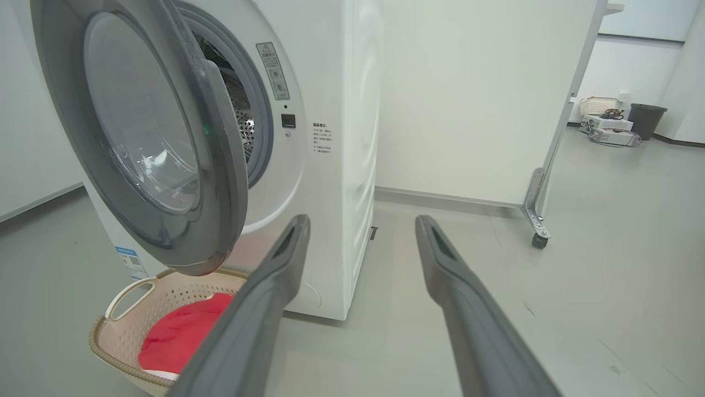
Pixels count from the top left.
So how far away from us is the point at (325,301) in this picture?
56.3 cm.
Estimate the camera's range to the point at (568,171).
153.5 cm.
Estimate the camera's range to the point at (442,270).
7.9 cm.
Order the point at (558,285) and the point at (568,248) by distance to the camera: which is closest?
The point at (558,285).
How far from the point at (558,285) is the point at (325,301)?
65.7 cm.
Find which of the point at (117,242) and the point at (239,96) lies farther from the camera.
The point at (117,242).
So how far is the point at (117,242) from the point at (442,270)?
78.1 cm.
